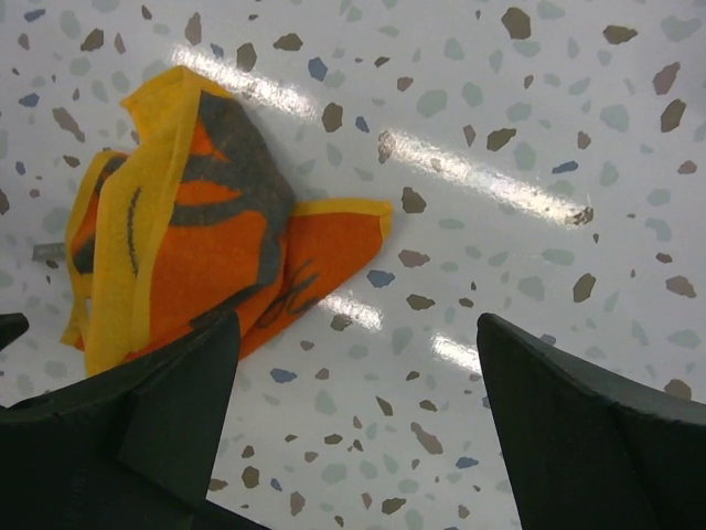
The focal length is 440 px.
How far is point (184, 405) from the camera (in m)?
0.102
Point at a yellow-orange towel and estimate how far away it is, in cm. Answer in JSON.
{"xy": [188, 229], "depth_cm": 26.6}
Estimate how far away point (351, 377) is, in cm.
31.5
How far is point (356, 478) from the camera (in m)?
0.326
